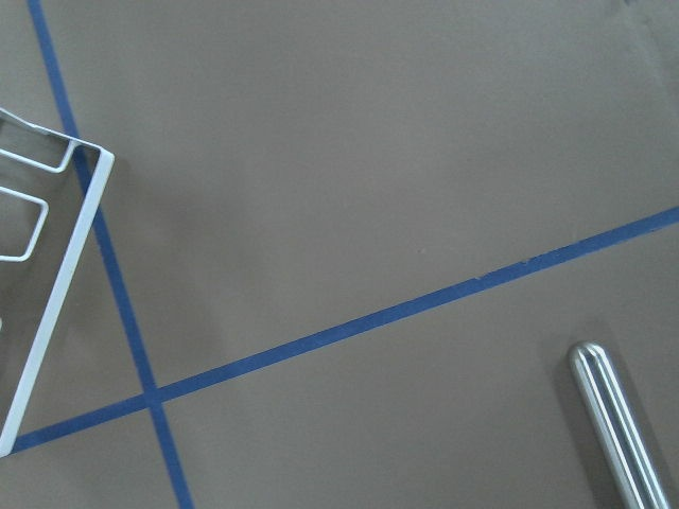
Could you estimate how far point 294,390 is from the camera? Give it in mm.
Roughly 328 millimeters.

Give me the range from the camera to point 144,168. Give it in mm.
Roughly 352 millimeters.

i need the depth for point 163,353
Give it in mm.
Roughly 337 millimeters.

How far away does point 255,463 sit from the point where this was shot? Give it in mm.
Roughly 325 millimeters.

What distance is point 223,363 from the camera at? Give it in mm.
Roughly 333 millimeters.

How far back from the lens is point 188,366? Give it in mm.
Roughly 335 millimeters.

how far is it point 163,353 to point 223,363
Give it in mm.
Roughly 42 millimeters.

